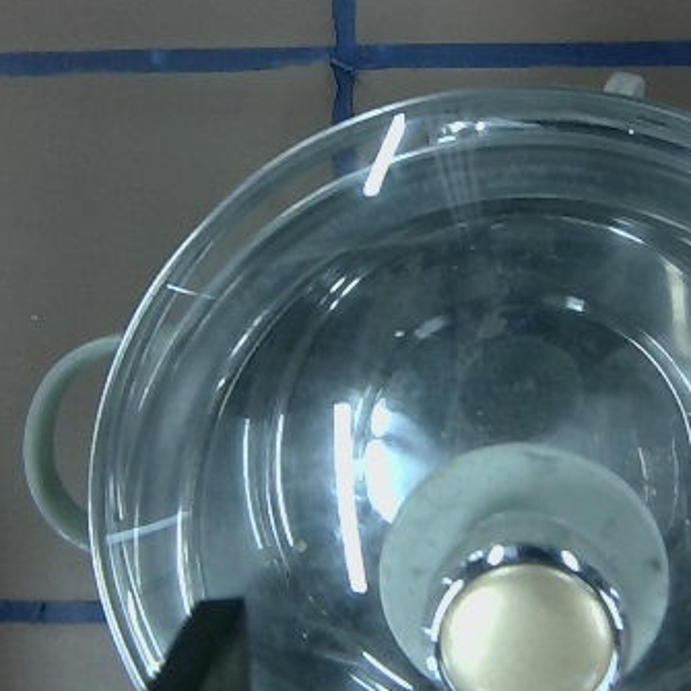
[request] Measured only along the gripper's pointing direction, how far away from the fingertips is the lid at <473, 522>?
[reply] 6cm
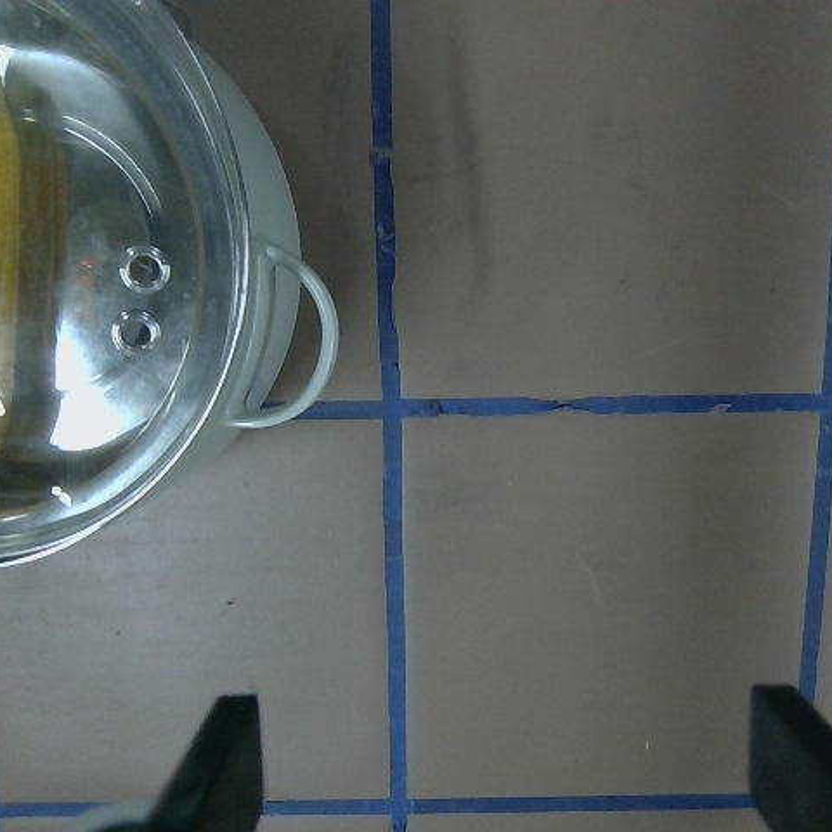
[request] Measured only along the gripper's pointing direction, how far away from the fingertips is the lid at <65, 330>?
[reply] 21cm
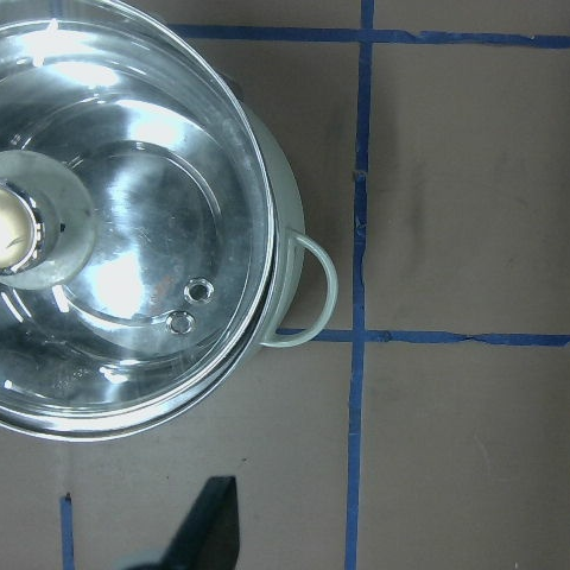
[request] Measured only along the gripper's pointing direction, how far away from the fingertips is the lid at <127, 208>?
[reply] 26cm
